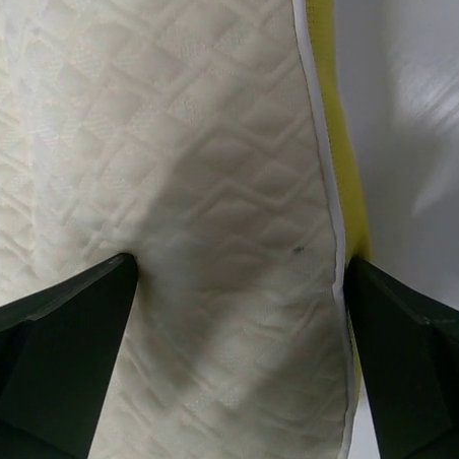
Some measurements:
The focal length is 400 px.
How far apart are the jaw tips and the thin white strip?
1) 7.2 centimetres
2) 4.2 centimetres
1
